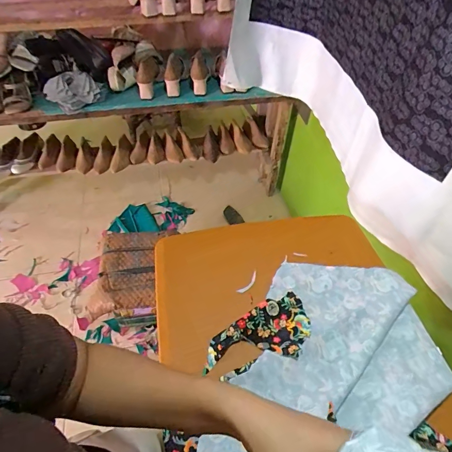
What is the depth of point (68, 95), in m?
1.264
